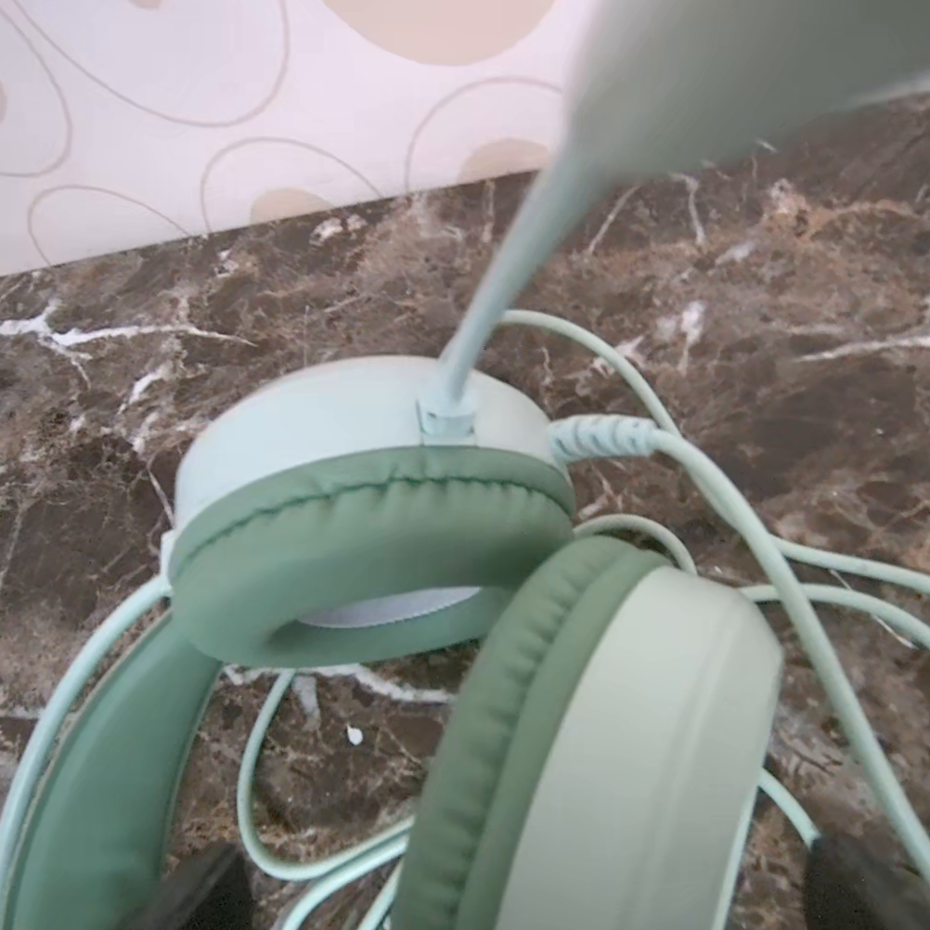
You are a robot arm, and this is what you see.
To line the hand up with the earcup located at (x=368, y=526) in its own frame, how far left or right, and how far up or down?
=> Left: 3.0cm / up: 3.1cm.
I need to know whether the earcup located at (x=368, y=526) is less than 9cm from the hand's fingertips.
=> Yes.
